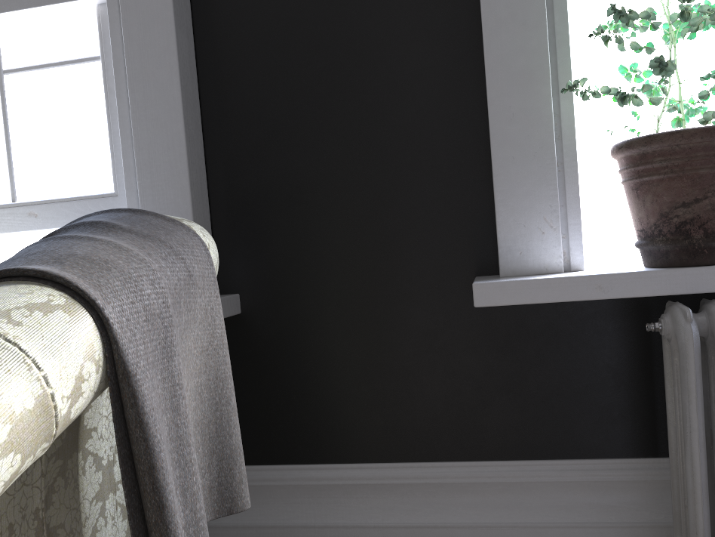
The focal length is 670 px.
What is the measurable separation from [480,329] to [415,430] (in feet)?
1.27

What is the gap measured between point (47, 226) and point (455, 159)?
1.40 meters

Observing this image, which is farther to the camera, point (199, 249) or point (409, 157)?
point (409, 157)

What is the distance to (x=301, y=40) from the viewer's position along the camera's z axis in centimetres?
216

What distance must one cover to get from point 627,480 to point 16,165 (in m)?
2.26

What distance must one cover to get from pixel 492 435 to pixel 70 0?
1.95 m

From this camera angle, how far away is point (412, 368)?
2.13 meters

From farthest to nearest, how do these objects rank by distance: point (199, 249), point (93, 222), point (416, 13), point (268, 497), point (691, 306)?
point (268, 497) → point (416, 13) → point (691, 306) → point (199, 249) → point (93, 222)

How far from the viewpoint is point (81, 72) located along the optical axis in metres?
2.29

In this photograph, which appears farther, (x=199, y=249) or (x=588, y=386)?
(x=588, y=386)

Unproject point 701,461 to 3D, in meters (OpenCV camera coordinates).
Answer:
(0.84, 0.47, 1.61)

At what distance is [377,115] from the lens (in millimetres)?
2125

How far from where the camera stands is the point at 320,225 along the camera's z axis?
2176mm

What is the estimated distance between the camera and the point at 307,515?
220 cm

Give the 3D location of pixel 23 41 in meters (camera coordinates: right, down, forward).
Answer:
(-1.14, -0.78, 2.33)

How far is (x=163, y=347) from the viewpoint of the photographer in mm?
973

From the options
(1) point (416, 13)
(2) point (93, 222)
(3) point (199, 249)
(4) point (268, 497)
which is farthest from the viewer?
(4) point (268, 497)

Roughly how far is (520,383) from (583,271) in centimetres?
41

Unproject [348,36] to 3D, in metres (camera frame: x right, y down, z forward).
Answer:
(-0.03, -0.73, 2.13)

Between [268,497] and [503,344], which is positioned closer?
[503,344]

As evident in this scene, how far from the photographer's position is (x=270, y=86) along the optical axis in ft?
7.18

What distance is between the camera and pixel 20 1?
2.23 metres

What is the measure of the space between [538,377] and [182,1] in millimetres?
1637
